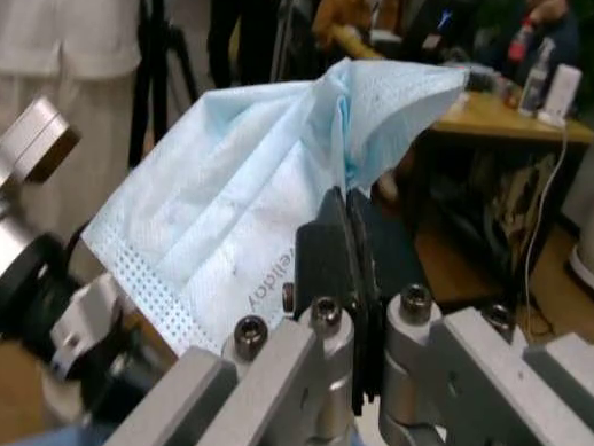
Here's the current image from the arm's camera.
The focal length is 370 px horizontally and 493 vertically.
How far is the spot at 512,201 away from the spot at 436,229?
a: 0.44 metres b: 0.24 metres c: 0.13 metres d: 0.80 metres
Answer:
a: 0.44 metres
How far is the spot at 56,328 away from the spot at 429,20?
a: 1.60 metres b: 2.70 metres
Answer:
a: 1.60 metres
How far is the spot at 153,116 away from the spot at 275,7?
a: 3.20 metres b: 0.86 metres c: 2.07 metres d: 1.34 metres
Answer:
c: 2.07 metres
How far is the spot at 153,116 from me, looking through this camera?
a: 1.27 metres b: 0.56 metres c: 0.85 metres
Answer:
c: 0.85 metres
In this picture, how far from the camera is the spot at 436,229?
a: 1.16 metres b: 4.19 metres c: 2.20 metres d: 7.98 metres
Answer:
c: 2.20 metres
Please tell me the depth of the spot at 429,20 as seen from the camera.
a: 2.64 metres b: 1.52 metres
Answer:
b: 1.52 metres
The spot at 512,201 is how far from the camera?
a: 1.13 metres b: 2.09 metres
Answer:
b: 2.09 metres
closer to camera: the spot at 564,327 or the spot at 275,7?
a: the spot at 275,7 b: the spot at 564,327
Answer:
b: the spot at 564,327
